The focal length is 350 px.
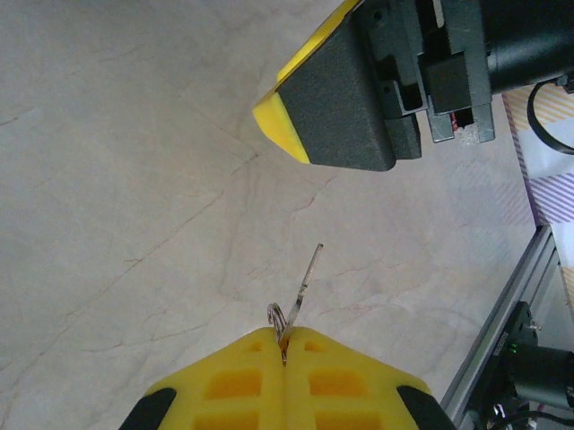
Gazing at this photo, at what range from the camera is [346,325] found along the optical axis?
0.262 meters

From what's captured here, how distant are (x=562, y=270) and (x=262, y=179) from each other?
67.9cm

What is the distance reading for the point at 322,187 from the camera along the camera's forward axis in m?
0.260

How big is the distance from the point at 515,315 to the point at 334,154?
44.9 centimetres

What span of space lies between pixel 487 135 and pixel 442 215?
26.3 cm

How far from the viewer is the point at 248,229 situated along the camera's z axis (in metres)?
0.216

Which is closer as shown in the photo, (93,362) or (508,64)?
(508,64)

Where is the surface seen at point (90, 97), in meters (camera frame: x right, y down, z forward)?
(-0.091, -0.057, 0.166)

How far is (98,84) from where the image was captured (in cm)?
16.9

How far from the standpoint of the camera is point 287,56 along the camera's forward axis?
9.87 inches

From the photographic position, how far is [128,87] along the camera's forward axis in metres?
0.178

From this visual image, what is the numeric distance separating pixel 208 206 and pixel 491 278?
392mm

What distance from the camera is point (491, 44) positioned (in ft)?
0.409

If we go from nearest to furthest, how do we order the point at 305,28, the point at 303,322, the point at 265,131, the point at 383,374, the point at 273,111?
the point at 383,374 → the point at 273,111 → the point at 265,131 → the point at 303,322 → the point at 305,28

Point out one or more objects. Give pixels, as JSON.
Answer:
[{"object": "thin silvery key", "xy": [307, 282]}]

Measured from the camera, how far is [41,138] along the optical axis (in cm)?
15.2

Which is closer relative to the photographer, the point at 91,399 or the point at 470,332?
the point at 91,399

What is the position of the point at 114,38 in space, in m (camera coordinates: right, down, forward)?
(-0.084, -0.090, 0.176)
